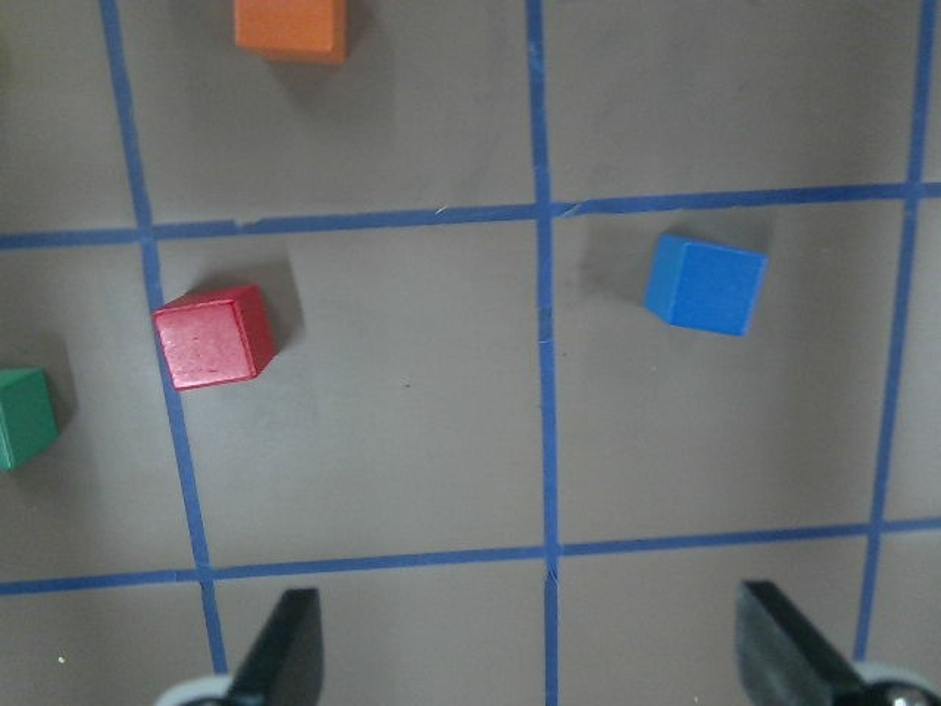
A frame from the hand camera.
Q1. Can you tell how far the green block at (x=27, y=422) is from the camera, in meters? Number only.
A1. 0.422

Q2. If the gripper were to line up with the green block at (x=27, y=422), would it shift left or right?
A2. left

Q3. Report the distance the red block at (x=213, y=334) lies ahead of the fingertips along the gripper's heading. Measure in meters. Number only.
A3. 0.238

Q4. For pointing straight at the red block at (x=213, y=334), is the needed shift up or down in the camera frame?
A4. up

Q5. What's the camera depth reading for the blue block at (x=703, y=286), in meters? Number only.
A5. 0.398

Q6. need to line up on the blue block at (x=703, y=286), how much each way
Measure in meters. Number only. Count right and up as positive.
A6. [0.121, 0.070]

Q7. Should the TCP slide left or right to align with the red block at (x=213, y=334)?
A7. left

